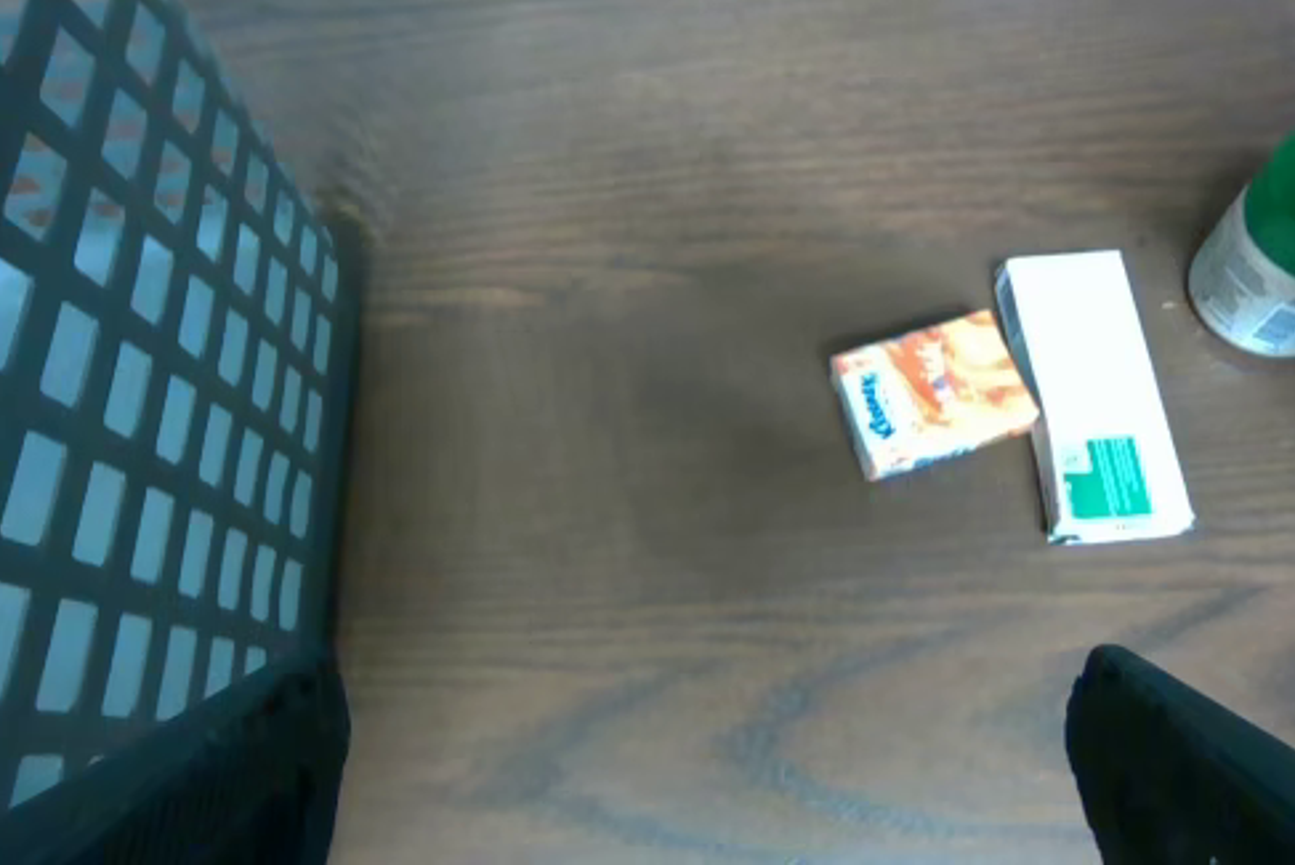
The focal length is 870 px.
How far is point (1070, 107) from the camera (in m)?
0.441
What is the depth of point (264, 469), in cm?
32.2
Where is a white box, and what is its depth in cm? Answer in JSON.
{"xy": [1115, 496], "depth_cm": 34.1}
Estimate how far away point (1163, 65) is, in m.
0.445
